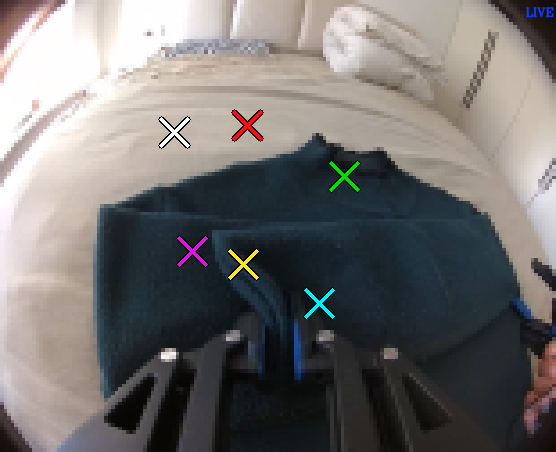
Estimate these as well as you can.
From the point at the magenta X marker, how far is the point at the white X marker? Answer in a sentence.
The point at the white X marker lies at a distance from the point at the magenta X marker of about 19.8 cm.
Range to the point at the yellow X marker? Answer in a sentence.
From the lens, the point at the yellow X marker is about 12.3 cm away.
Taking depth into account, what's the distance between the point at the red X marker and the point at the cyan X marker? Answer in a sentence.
The distance from the point at the red X marker to the point at the cyan X marker is 24.8 cm.
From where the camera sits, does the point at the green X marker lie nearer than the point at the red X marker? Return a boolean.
true
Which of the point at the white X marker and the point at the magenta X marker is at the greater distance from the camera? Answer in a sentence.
In terms of distance to the camera, between the point at the white X marker and the point at the magenta X marker the larger belongs to the point at the white X marker.
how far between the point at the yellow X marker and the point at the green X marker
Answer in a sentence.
From the point at the yellow X marker to the point at the green X marker it is 14.2 cm.
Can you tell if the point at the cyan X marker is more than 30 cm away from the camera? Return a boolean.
false
